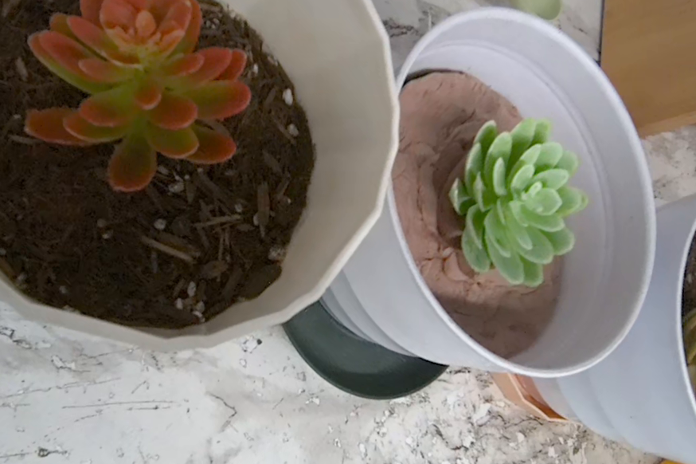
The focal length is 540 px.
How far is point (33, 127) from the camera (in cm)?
15.6
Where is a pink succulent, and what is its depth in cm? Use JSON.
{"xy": [163, 92], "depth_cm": 16.3}
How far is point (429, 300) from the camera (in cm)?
17.2
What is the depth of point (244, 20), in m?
0.21
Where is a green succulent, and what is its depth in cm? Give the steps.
Location: (514, 198)
Endpoints: (495, 269), (543, 120)
Size in the image = √((543 − 495)² + (269 − 120)²) = 157 px
Physical size ≈ 5.9 cm
Distance from the camera = focal length × physical size / size in the image = 540 × 5.9 / 157 = 20.3 cm
